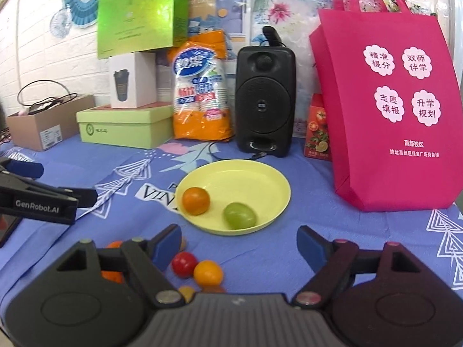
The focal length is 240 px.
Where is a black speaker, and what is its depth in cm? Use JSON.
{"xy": [266, 69], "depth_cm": 44.8}
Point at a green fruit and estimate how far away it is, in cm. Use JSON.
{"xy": [239, 217], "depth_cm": 30.8}
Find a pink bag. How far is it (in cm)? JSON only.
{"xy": [391, 91], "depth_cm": 37.0}
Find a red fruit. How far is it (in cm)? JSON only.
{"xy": [184, 263], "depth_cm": 24.6}
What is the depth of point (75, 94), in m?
0.733
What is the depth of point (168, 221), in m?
0.341
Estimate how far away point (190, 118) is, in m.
0.559
